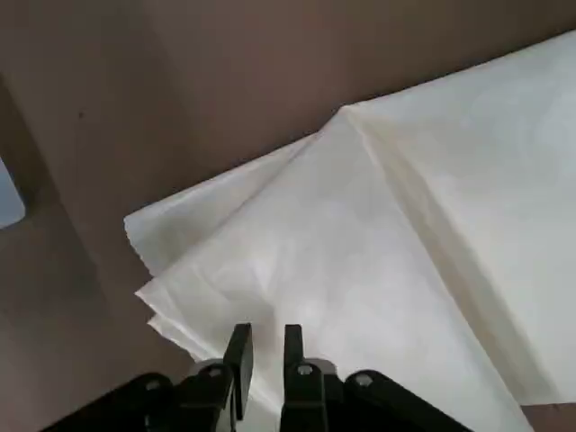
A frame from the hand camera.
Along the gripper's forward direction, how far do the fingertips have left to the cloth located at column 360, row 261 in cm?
~9.7 cm
